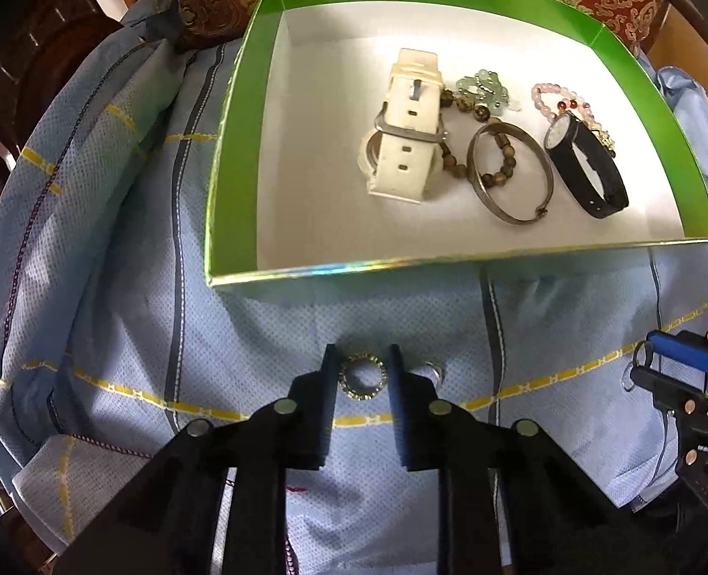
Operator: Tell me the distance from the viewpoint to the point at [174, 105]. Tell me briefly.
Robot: 14.6 centimeters.
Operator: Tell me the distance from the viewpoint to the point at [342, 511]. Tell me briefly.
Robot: 11.2 centimeters.
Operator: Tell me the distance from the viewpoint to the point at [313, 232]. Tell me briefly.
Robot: 13.7 centimeters.
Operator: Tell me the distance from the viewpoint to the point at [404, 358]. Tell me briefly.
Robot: 13.0 centimeters.
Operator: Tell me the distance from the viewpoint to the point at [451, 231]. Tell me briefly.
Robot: 13.7 centimeters.
